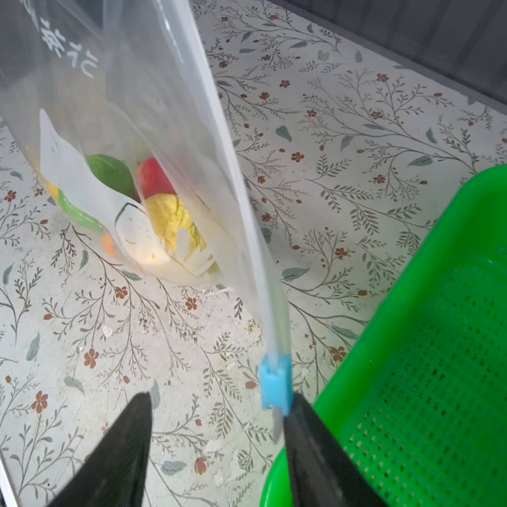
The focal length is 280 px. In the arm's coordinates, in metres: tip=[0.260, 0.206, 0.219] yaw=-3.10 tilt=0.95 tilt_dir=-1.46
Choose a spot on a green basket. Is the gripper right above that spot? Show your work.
Green basket: pixel (477, 404)
Spot straight below the gripper: (237, 406)
Gap right in the picture ≈ 0.215 m
Gap up in the picture ≈ 0.001 m
Picture right, in the arm's axes = (cos(yaw), sin(yaw)) = (cos(-3.10), sin(-3.10)) = (-0.999, -0.042)
Picture up, in the arm's axes = (-sin(yaw), cos(yaw)) = (0.042, -0.999)
Move = gap right × picture right + gap up × picture up = 0.215 × (-0.999, -0.042) + 0.001 × (0.042, -0.999) = (-0.215, -0.010) m
Target = tip + move = (0.260, 0.206) + (-0.215, -0.010) = (0.045, 0.196) m
Length of the move = √((-0.215)² + (-0.010)²) = 0.215 m
Lined up (within 0.02 m)? 0.215 ≥ 0.02, so no
